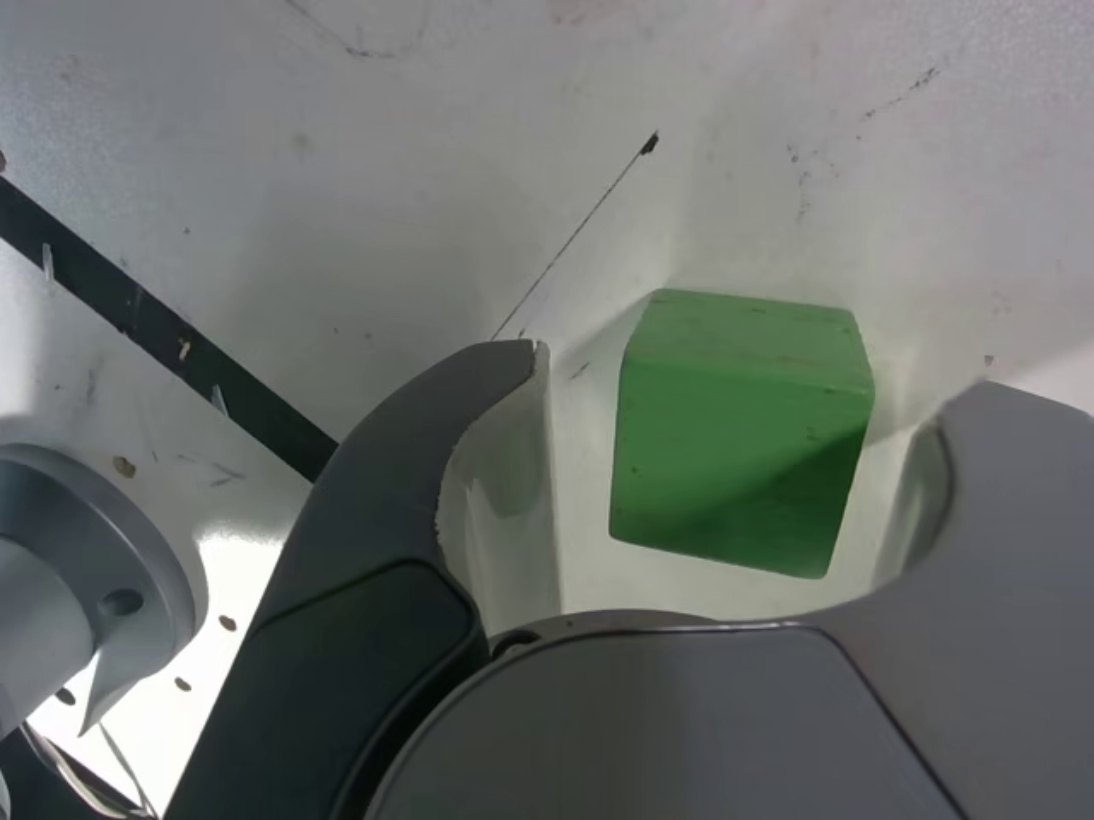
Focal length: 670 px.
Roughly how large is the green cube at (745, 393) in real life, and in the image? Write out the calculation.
True size ~ 5.2 cm
Opposite edges: (712, 557), (764, 301)
Apparent size = sqrt((764 - 712)**2 + (557 - 301)**2) = 261 px
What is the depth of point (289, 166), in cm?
16.0
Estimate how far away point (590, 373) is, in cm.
16.1
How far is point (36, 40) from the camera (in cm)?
16.4
